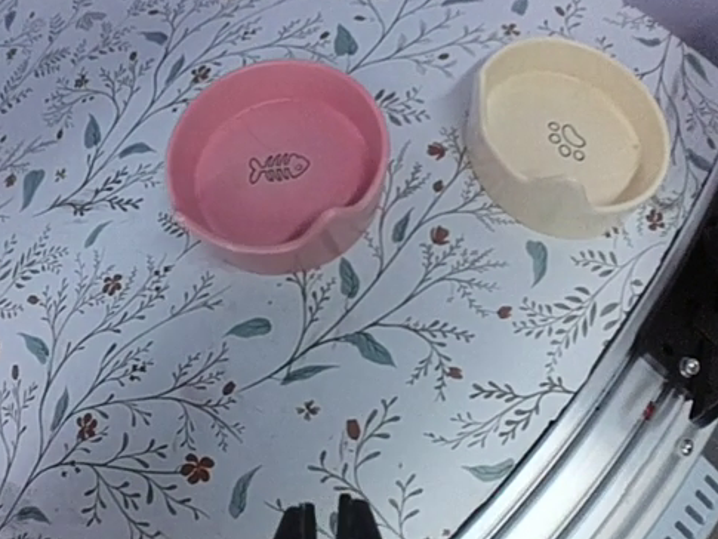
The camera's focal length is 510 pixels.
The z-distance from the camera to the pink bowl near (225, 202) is 11.3 in.
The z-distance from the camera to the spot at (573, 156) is 11.5 in.
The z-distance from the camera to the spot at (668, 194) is 11.5 in.
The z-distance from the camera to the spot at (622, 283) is 10.8 in.
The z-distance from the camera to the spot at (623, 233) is 11.2 in.
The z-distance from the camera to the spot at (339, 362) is 10.5 in.
